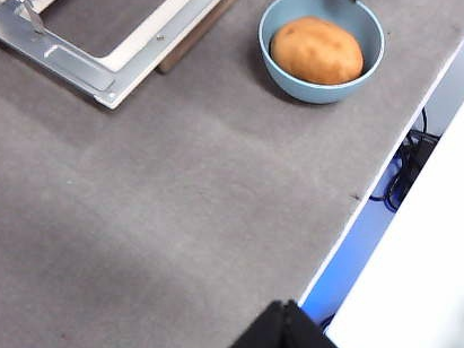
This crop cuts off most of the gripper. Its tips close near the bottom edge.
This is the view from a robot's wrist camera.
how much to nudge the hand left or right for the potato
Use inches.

right by 1.1 inches

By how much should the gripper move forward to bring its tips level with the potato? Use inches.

15.8 inches

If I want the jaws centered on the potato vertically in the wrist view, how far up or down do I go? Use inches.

up by 1.9 inches

